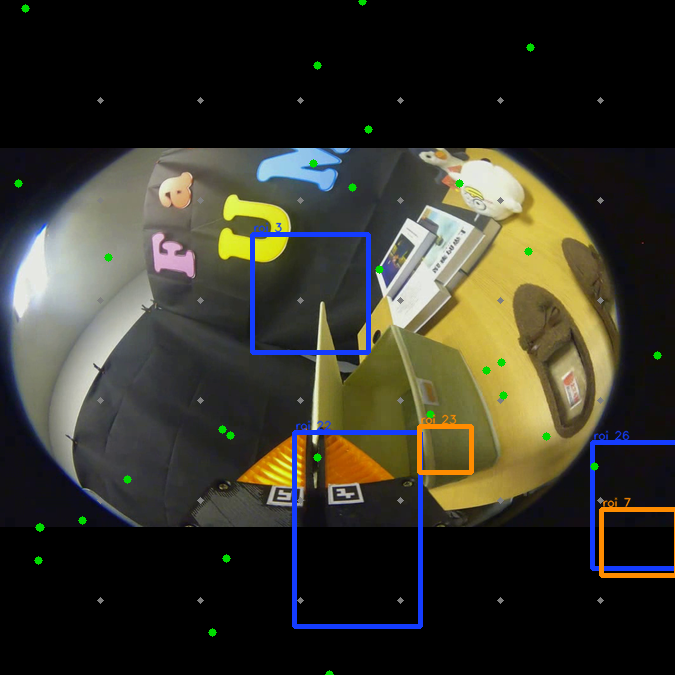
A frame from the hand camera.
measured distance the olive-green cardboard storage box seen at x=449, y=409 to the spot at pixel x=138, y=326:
135.8 cm
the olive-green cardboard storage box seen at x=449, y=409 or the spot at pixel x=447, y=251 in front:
the olive-green cardboard storage box seen at x=449, y=409
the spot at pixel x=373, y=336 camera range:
79.4 cm
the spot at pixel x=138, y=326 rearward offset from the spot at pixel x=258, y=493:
70.5 cm
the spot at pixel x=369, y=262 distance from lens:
75.8 cm
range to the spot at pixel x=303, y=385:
96.1 cm
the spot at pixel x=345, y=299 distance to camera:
88.9 cm
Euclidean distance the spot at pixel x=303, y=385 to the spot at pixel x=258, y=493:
93.7 cm
